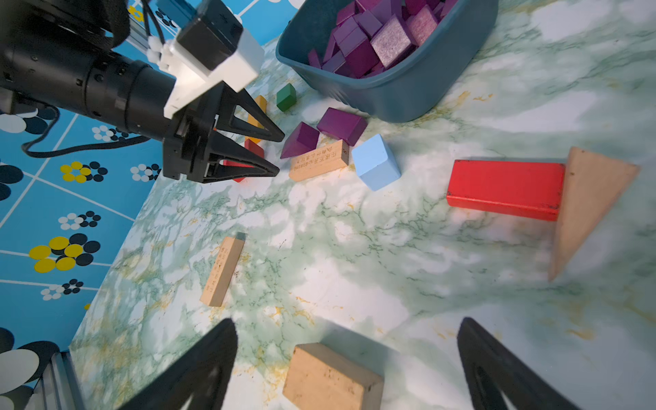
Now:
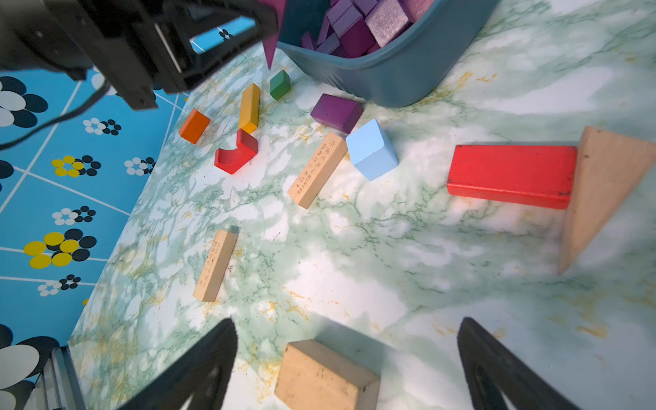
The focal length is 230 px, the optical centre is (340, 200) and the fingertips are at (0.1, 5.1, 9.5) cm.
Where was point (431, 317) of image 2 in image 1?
[432, 321]
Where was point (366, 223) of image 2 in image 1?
[370, 232]
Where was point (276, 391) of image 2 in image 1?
[285, 391]
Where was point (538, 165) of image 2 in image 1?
[530, 180]
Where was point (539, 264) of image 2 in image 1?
[532, 272]
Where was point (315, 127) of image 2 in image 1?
[320, 139]
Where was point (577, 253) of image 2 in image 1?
[565, 261]
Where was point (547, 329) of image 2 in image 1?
[539, 332]
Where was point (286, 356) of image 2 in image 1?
[294, 358]
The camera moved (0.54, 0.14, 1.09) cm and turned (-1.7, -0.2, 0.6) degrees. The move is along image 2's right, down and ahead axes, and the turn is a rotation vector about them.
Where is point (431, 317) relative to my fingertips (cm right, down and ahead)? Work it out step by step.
Same point in image 1: (432, 321)
Lens distortion: small
Without the rotation = (432, 321) rotated by (1.7, 0.2, -0.6) degrees = (433, 312)
Parallax in y = 312 - 317 = -5 px, too small to triangulate
Depth by eye ≈ 14.1 cm
Right of the camera ≈ 5.6 cm
Down from the camera ≈ 6.7 cm
Offset = (right, down, depth) - fingertips = (5.6, 6.7, 14.1) - (0.1, 5.1, 9.5) = (5.5, 1.6, 4.6) cm
If I closed now, would that point be between the fingertips? no
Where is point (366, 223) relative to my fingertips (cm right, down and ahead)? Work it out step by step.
Same point in image 1: (370, 232)
Lens distortion: small
Without the rotation = (370, 232) rotated by (1.7, 0.2, -0.6) degrees = (371, 225)
Parallax in x = 371 - 366 = 5 px, too small to triangulate
Depth by eye ≈ 18.8 cm
Right of the camera = (x - centre x) · depth / focal length = (366 - 340) · 18.8 / 230 = 2.1 cm
Down from the camera = (y - centre y) · depth / focal length = (223 - 200) · 18.8 / 230 = 1.9 cm
Offset = (right, down, depth) - fingertips = (2.1, 1.9, 18.8) - (0.1, 5.1, 9.5) = (2.0, -3.2, 9.3) cm
If I closed now, would that point be between the fingertips? no
